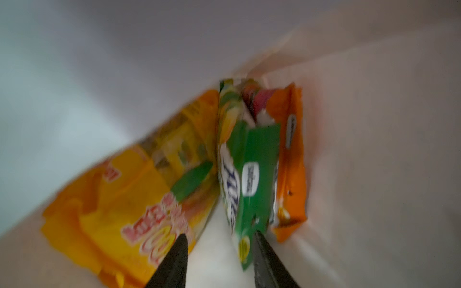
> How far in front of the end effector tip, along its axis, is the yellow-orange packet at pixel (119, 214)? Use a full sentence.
Depth-wise, along the approach, the yellow-orange packet at pixel (119, 214) lies in front of the fingers by 22 mm.
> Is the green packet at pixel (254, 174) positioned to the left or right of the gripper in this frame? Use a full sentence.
Measured against the claw, the green packet at pixel (254, 174) lies right.
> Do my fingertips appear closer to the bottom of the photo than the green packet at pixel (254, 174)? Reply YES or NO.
YES.
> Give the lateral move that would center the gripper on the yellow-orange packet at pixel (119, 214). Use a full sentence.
The arm's lateral step to align the jaws with the yellow-orange packet at pixel (119, 214) is 71 mm left.
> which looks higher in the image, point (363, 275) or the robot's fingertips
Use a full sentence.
The robot's fingertips are higher in the image.
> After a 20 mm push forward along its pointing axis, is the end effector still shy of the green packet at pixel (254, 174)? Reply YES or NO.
YES
